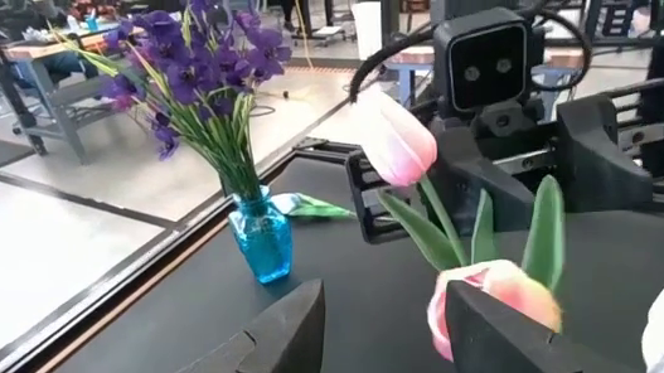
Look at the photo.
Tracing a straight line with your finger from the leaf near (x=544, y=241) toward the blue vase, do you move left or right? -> left
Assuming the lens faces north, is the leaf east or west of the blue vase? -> east
